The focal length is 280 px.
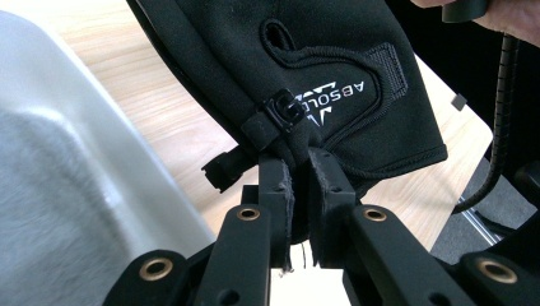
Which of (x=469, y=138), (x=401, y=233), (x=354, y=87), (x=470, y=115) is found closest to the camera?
(x=401, y=233)

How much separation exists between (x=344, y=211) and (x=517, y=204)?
194.7 cm

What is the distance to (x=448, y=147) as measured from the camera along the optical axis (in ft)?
1.38

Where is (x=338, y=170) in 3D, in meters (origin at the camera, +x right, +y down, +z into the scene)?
(0.022, 0.006, 0.089)

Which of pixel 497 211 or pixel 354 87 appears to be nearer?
pixel 354 87

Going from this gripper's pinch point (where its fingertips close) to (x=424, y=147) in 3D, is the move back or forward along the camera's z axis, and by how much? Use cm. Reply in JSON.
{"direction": "forward", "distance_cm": 3.4}

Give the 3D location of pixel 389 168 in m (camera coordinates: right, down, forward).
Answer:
(0.061, 0.008, 0.143)

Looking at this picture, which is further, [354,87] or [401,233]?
[354,87]

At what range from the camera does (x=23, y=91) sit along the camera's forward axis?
7.77 inches

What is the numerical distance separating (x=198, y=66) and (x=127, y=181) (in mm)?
145

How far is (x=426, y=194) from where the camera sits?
353 mm

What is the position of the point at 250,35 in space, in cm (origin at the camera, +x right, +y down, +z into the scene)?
(-0.7, -4.3, 10.0)

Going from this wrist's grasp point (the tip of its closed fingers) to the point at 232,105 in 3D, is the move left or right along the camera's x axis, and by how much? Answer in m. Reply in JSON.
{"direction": "left", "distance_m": 0.023}

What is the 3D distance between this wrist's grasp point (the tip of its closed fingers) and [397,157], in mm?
64

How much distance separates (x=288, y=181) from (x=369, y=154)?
0.07 meters

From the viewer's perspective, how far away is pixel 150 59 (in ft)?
0.98

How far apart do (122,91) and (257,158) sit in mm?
224

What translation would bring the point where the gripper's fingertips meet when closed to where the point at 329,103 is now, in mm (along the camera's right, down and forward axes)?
(16, -29, 7)

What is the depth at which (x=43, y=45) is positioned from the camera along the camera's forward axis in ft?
0.56

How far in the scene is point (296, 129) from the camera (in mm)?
99

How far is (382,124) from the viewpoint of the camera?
13.8 cm

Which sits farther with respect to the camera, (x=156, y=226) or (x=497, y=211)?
(x=497, y=211)

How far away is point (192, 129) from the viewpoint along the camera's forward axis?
0.909 feet

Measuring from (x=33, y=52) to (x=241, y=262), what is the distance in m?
0.21

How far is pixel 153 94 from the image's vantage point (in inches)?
10.99

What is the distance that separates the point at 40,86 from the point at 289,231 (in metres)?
0.22

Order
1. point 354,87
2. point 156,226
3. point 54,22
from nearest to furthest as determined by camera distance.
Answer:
point 354,87 < point 156,226 < point 54,22
